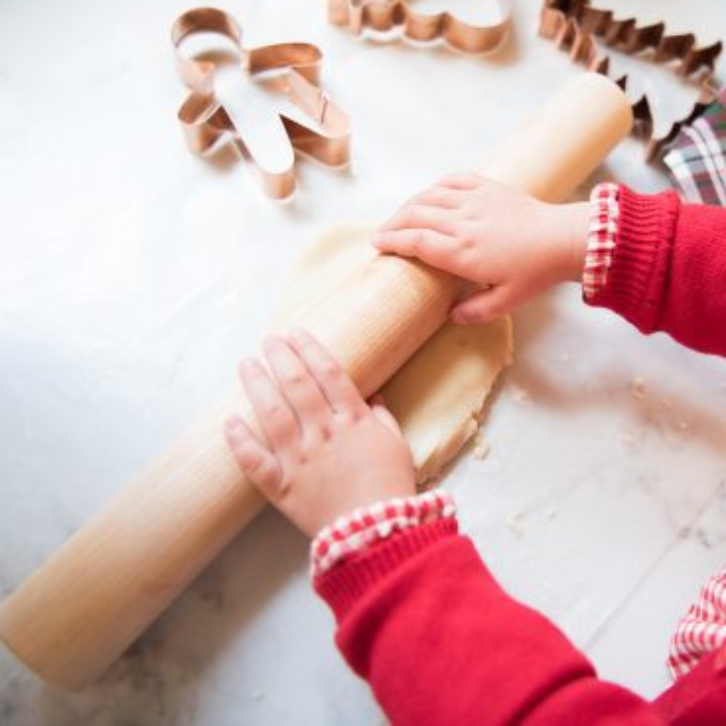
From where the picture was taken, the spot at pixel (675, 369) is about 64.8 centimeters away.
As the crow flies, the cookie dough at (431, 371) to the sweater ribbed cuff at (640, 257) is 12.6 centimeters.
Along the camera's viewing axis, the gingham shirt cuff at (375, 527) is 49.6 centimeters out.
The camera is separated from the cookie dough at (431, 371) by 60.1 centimeters.
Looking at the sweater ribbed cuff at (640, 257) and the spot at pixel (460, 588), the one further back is the sweater ribbed cuff at (640, 257).
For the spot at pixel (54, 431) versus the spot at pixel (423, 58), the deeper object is the spot at pixel (423, 58).
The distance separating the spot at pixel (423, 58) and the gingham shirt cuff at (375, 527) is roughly 34.1 centimeters.
